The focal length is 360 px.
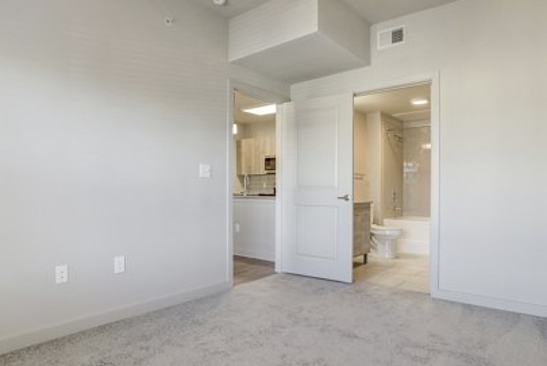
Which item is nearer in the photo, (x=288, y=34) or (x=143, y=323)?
(x=143, y=323)

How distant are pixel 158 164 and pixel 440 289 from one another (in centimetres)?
281

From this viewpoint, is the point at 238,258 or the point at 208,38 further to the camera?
the point at 238,258

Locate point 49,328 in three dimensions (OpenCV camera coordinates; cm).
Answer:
(-151, 98, 237)

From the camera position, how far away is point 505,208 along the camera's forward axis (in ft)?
10.1

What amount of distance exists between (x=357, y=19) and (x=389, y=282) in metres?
2.77

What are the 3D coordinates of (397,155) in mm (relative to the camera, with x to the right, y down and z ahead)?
(2467, -523, 7277)

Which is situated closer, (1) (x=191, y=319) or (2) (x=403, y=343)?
(2) (x=403, y=343)

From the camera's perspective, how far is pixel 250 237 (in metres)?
5.46

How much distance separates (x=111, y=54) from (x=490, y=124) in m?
3.17

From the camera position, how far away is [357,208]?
16.0 feet

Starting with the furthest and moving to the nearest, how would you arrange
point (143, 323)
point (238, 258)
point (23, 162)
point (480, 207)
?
point (238, 258) → point (480, 207) → point (143, 323) → point (23, 162)

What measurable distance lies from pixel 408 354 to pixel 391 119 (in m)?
5.55

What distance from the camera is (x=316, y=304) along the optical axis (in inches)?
126

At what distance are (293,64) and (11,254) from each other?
9.83 ft

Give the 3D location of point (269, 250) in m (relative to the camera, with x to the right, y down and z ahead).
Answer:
(-0.06, 0.99, 5.23)

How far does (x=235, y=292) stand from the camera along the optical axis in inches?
141

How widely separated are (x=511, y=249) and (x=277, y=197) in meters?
2.45

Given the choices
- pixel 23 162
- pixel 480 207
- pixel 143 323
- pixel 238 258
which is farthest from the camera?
pixel 238 258

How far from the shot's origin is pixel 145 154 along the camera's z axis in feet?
9.80

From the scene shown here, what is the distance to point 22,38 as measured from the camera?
230 cm

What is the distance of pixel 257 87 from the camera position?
409 cm

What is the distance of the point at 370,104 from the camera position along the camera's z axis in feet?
20.4
